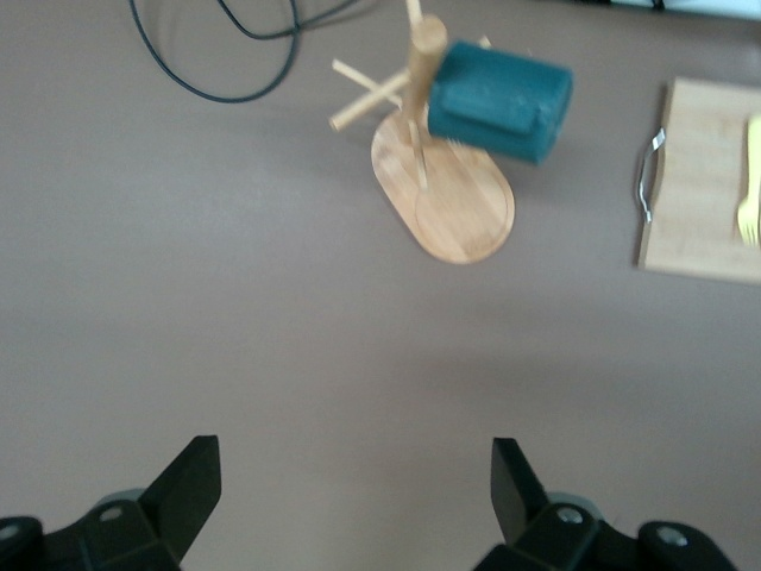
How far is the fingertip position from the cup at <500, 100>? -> Close to 11.4 in.
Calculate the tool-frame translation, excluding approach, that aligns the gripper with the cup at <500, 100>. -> You'd move 3.8 in to the right and 7.4 in up.
